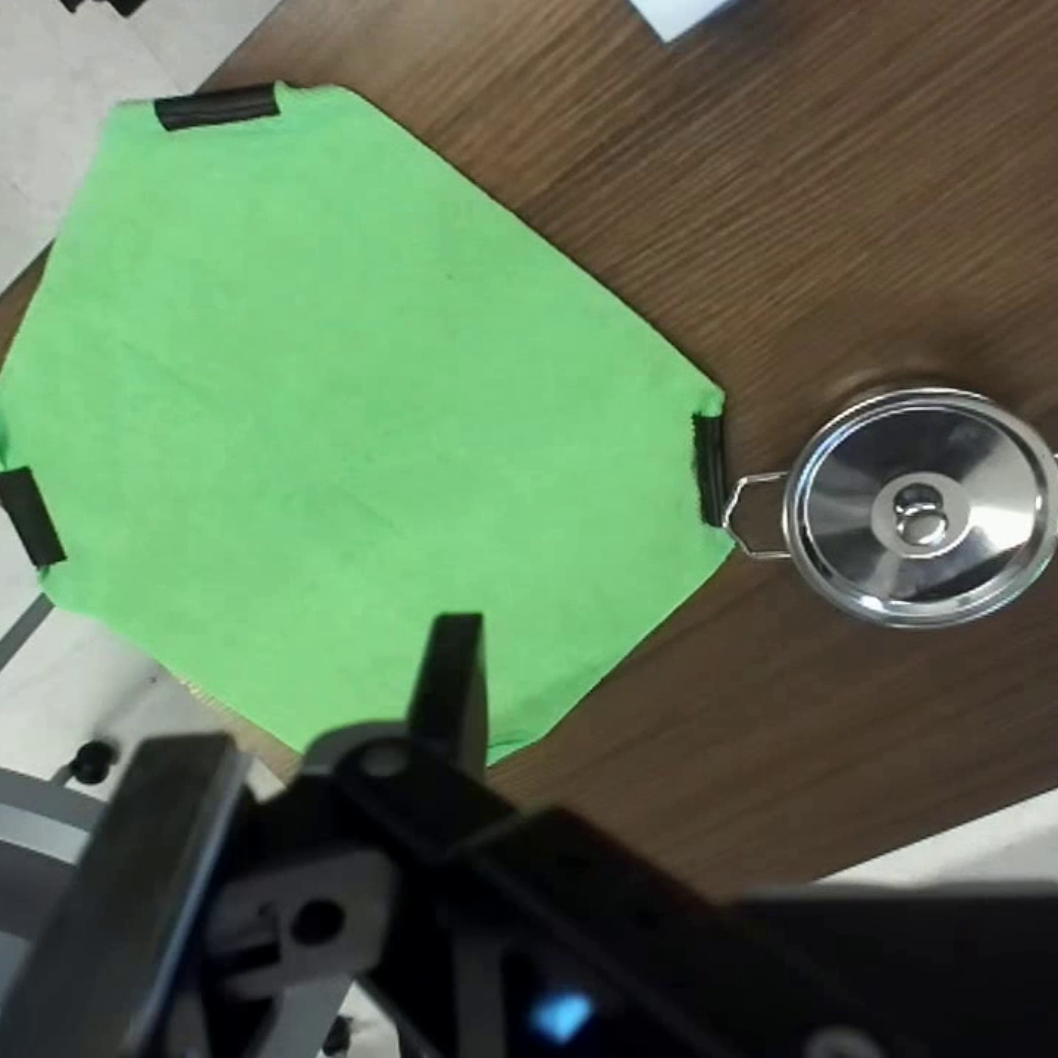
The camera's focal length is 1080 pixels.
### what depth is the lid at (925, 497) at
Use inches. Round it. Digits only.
16

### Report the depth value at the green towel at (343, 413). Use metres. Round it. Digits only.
0.46

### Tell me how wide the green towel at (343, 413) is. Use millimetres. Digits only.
298

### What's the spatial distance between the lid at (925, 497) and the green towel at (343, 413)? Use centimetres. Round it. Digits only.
24

